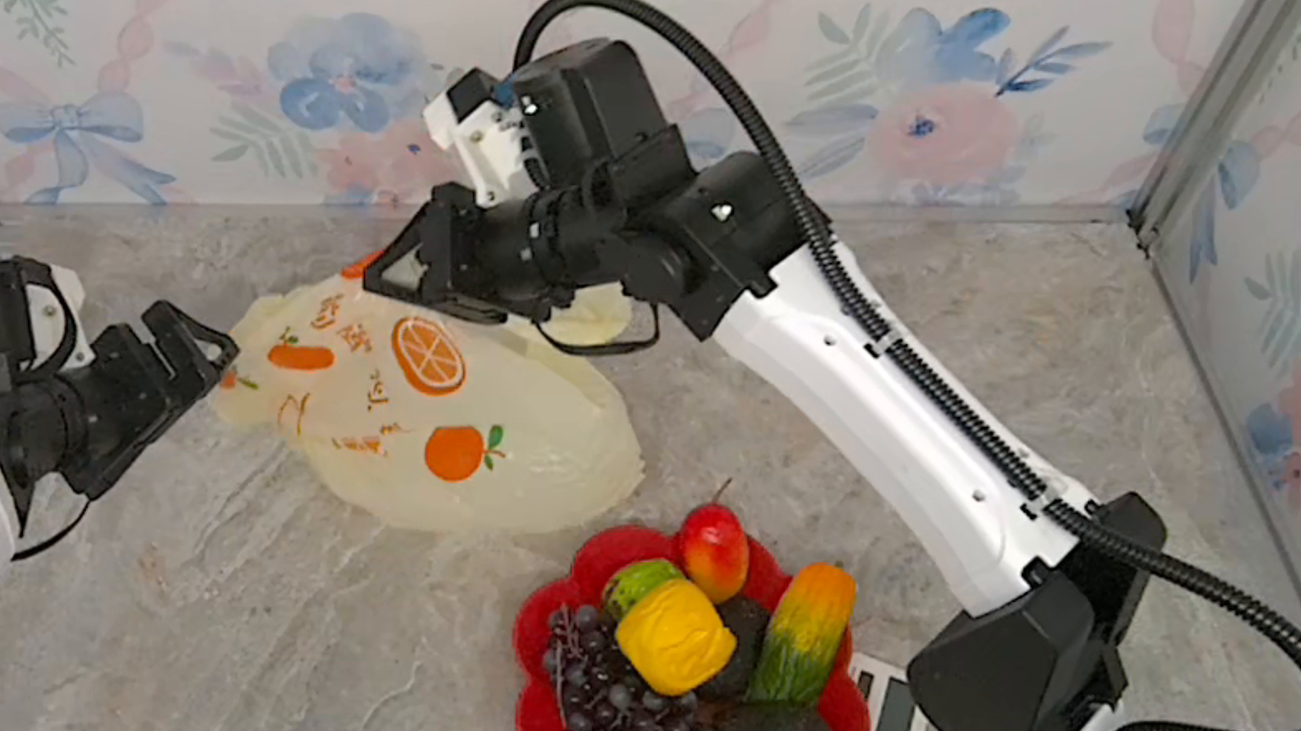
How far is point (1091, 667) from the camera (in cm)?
58.7
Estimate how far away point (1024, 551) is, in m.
0.53
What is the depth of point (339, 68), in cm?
115.8
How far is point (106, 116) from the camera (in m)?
1.19
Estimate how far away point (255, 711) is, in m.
0.91
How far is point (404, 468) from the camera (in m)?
0.84
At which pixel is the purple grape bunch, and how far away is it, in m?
(599, 690), 0.883 m
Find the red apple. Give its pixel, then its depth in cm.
(716, 544), 92.3 cm
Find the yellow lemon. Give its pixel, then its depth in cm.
(676, 640), 83.3 cm
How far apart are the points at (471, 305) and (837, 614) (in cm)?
38.3
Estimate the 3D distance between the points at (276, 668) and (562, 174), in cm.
48.6
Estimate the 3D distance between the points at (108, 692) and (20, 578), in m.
0.13
